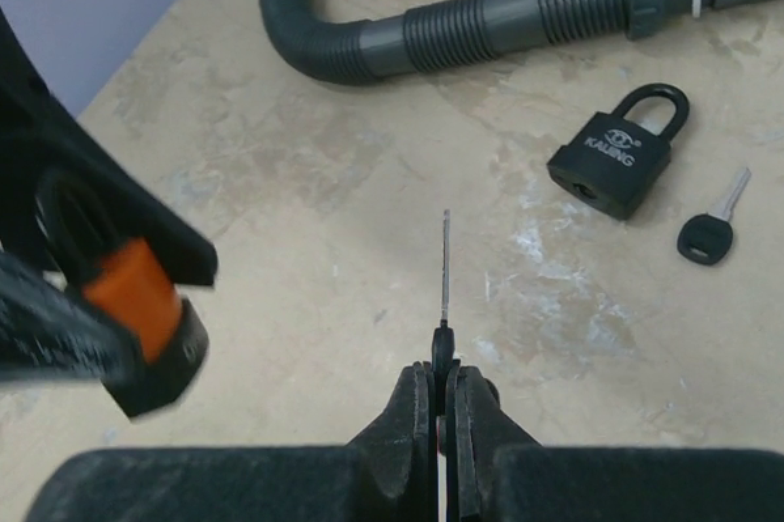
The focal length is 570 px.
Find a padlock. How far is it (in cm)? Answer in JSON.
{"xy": [606, 168], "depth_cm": 32.4}
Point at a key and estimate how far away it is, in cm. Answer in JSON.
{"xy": [706, 237], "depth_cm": 31.0}
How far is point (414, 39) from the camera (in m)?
0.405
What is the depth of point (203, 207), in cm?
48.1
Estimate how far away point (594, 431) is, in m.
0.296
